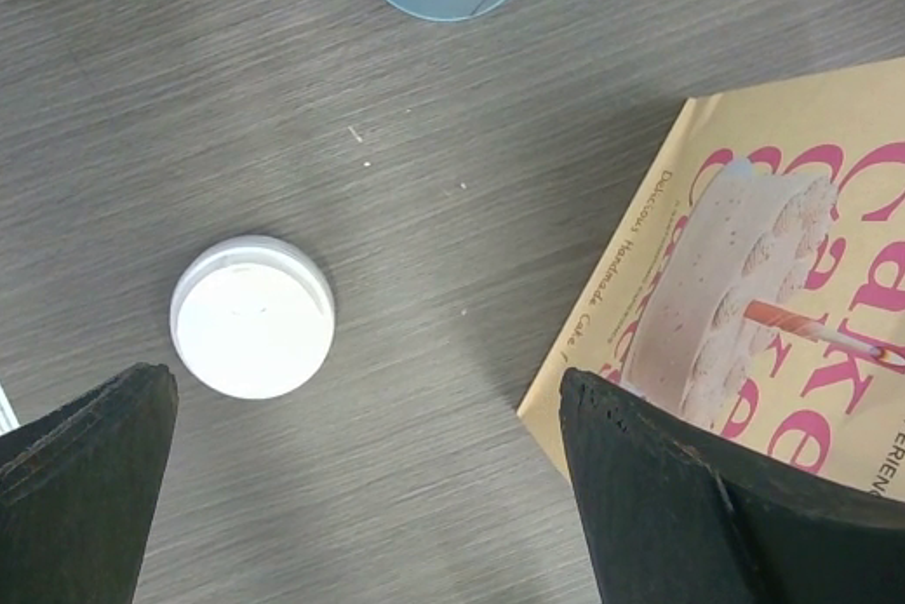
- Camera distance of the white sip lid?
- Approx. 36.6 cm
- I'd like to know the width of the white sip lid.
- Approx. 8.7 cm
